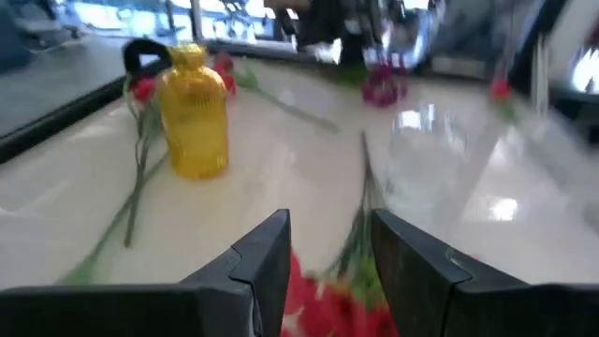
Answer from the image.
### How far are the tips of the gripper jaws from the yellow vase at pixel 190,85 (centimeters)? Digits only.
22.1

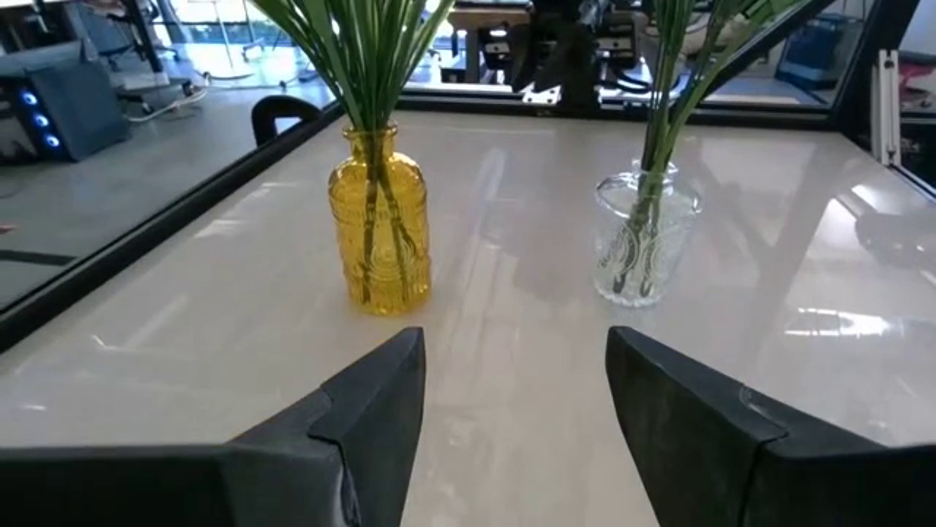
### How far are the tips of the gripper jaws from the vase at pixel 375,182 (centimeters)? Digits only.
21.6

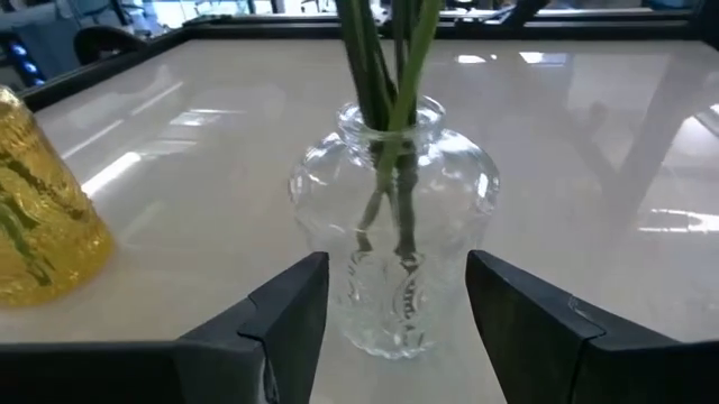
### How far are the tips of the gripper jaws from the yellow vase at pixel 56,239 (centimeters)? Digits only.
17.9

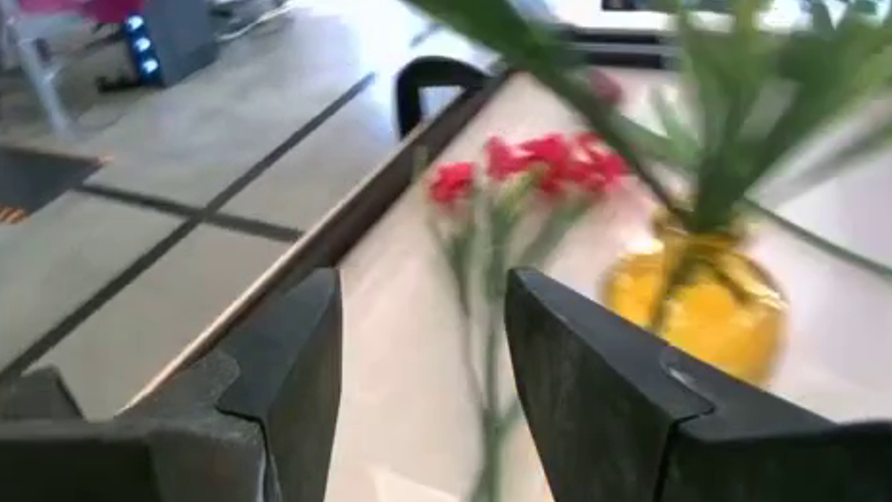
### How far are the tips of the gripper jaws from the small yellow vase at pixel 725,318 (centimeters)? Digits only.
16.8

